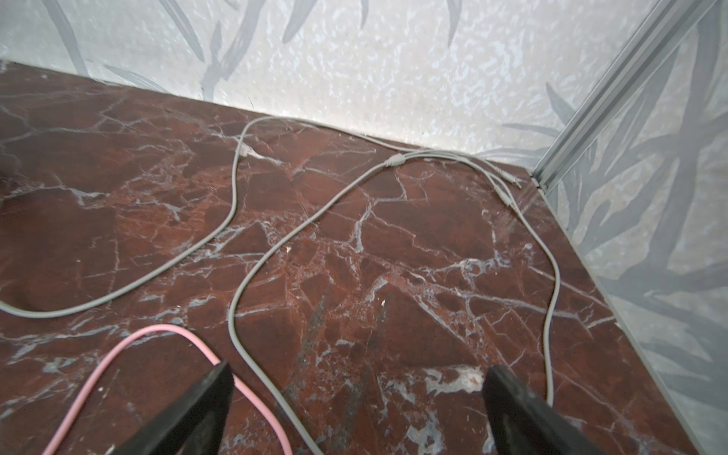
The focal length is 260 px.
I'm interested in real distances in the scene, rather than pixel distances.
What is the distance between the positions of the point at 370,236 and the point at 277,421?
171 millimetres

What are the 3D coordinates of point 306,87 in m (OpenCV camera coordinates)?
(-0.078, -0.216, 0.419)

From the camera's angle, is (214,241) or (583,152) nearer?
(214,241)

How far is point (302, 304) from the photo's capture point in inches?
8.59

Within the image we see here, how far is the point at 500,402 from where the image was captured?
8.2 centimetres

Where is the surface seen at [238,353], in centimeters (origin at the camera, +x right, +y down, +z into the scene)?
(-8.4, 8.5, 18.7)

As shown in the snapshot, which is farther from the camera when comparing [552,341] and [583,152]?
[583,152]

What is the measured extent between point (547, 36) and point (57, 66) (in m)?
0.758

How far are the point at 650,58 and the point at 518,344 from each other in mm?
395

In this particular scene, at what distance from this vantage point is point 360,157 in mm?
375

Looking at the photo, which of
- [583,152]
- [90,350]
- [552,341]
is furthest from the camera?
[583,152]

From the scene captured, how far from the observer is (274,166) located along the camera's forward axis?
329mm

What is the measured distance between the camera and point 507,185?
392 millimetres

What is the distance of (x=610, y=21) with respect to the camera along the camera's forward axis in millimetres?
335

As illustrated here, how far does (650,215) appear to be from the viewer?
0.318m

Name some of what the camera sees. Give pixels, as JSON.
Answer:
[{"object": "pink cable", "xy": [162, 327]}, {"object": "white cable", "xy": [236, 184]}]

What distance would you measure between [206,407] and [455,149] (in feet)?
1.608

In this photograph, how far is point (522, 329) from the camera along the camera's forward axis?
0.782ft
